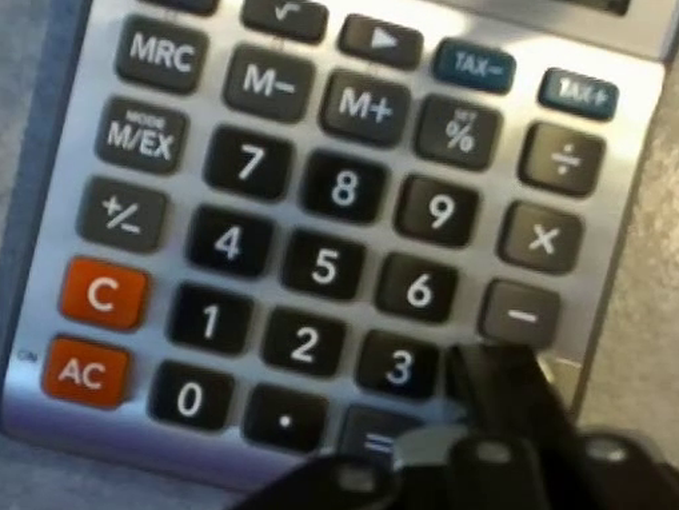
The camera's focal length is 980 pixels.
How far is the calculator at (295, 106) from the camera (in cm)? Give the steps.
Real size ≈ 10.2 cm
Endpoints: (75, 50), (634, 192)
Apparent size = √((634 − 75)² + (192 − 50)²) = 577 px
Depth = focal length × real size / apparent size = 980 × 10.2 / 577 = 17.3 cm
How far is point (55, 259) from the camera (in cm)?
17.1
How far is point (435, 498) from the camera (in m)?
0.13
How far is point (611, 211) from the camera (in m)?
0.18
